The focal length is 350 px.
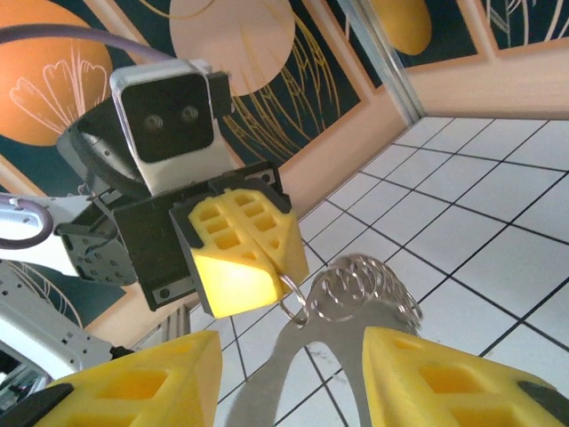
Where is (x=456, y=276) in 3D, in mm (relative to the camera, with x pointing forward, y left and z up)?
(422, -208, -71)

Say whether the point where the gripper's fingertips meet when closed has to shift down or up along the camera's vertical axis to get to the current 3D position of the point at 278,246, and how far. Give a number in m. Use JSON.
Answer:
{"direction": "up", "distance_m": 0.022}

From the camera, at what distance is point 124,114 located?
0.525ft

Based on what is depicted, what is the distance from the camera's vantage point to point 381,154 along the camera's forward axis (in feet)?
2.620

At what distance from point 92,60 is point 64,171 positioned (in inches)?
8.75

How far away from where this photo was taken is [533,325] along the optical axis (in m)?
0.326

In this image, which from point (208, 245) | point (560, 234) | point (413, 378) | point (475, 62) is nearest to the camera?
point (413, 378)

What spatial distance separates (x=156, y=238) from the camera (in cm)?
18.7

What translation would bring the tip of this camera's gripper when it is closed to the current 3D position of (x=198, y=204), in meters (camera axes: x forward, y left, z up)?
(0.080, 0.044, 0.041)

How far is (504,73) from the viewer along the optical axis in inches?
22.56

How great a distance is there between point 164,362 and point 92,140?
201mm

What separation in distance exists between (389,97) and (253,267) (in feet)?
2.658

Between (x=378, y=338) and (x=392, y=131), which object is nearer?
(x=378, y=338)

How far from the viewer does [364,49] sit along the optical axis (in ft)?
2.584

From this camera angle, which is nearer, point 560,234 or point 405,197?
point 560,234

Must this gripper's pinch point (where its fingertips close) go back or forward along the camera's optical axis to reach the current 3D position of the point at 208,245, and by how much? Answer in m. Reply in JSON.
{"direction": "forward", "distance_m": 0.054}

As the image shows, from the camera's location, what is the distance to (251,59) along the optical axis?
735 mm

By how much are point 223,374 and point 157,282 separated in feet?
1.360

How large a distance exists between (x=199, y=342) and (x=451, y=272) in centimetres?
41.8

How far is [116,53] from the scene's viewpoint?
0.666m

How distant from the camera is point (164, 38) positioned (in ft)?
2.237

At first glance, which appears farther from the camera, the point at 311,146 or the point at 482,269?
the point at 311,146

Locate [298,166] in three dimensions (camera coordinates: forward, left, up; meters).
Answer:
(0.824, -0.033, 0.118)

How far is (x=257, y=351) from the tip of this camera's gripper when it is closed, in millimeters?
485

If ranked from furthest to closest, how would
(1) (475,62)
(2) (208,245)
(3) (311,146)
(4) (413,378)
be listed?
(3) (311,146) → (1) (475,62) → (2) (208,245) → (4) (413,378)

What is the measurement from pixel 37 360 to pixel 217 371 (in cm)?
46.5

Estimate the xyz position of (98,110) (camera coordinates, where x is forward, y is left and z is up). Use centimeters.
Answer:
(22.5, 12.0, 6.9)
